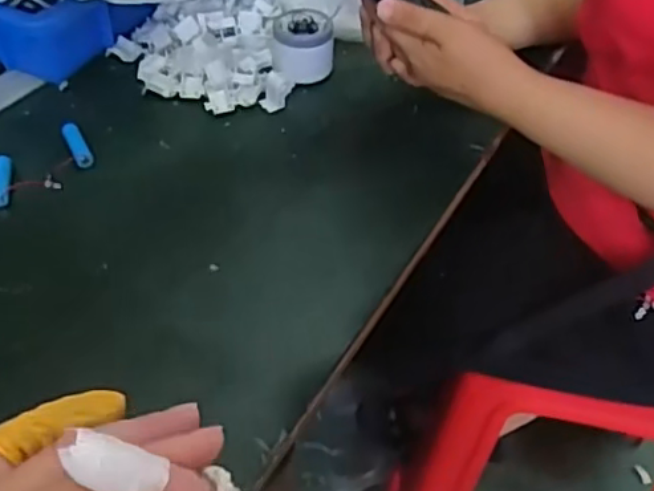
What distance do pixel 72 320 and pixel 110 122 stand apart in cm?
21.9

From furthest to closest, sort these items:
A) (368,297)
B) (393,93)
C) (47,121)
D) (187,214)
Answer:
(393,93)
(47,121)
(187,214)
(368,297)

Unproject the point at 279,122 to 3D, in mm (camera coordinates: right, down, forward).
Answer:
(-43, -112, 670)

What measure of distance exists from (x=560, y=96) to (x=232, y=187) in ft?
0.874

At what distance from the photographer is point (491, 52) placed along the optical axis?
1.805 ft

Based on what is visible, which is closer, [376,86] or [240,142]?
[240,142]

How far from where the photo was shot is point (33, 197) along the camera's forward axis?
58.7 cm

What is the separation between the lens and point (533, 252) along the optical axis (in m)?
0.719

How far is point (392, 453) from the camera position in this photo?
1.047 m

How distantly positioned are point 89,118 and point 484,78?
0.342 metres

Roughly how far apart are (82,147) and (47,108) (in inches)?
2.80

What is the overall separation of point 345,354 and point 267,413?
0.221 feet

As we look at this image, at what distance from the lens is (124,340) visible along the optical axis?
493 mm

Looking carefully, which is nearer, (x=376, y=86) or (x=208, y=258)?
(x=208, y=258)

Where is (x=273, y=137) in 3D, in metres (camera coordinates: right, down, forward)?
(-0.047, -0.096, 0.657)

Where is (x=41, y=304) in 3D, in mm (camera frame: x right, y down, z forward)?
(-195, 40, 507)

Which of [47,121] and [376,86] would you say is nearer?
[47,121]

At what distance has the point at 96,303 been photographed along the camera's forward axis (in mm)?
514

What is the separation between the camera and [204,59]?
0.706 meters

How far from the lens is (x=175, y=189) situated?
0.607 metres

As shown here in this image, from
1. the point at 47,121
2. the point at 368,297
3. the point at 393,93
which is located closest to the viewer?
the point at 368,297

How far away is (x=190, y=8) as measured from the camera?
74.4 cm

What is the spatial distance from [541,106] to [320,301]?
0.708ft
